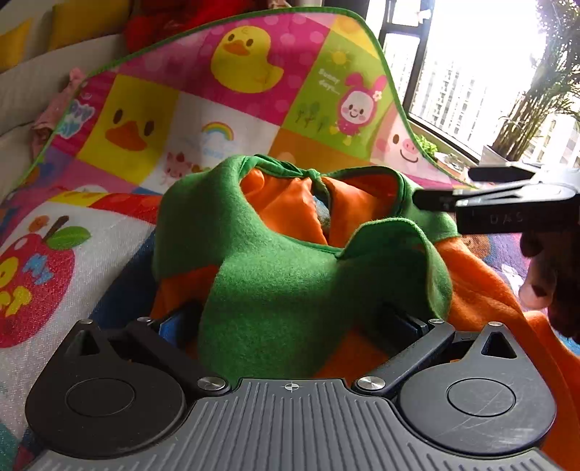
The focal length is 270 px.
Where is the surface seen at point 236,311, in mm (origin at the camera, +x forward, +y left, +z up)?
(108, 22, -30)

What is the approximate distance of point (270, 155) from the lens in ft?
1.512

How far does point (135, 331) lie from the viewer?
8.0 cm

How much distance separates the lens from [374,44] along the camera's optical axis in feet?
1.238

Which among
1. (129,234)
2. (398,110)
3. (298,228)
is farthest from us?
(398,110)

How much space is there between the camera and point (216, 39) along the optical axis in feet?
1.152

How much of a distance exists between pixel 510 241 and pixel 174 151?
21.22 inches

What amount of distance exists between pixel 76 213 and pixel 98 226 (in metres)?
0.045

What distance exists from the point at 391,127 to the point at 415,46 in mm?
2555

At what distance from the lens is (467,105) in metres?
1.863

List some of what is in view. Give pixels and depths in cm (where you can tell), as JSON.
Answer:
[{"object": "big window", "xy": [450, 83]}, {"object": "soft play mat", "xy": [225, 108], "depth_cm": 39.7}]

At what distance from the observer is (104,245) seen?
17.7cm

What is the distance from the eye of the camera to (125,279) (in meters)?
0.161

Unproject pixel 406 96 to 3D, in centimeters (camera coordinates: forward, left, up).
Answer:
(237.2, -122.5, 149.7)

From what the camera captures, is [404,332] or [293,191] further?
[293,191]

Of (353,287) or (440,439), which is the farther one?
(353,287)

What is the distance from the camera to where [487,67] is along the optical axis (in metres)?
1.503

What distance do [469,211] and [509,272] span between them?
0.530ft
